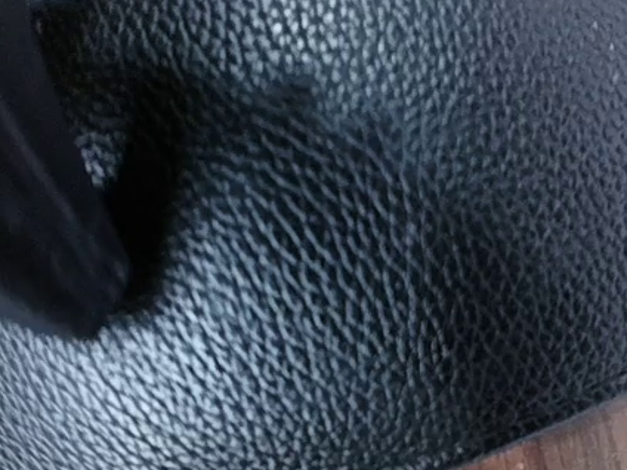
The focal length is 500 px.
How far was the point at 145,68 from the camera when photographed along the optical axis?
2.75 inches

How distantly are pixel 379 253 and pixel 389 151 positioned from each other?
1.4 centimetres

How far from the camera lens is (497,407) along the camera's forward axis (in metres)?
0.066

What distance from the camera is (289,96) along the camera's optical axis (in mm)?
68

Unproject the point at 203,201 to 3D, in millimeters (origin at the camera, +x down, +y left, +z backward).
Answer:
(-5, 15, -68)

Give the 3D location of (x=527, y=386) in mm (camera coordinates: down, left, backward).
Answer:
(22, -31, -66)

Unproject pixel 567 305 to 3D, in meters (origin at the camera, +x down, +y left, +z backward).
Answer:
(0.010, -0.037, -0.066)

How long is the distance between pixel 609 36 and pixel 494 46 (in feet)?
0.070

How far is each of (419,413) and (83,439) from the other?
0.051 m

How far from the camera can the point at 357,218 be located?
67mm

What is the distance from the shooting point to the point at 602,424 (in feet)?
0.306

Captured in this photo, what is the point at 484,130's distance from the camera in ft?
0.221

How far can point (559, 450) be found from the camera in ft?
0.305

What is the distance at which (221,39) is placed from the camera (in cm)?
6.9

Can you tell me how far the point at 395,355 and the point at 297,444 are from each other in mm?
18

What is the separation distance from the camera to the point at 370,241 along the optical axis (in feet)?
0.221
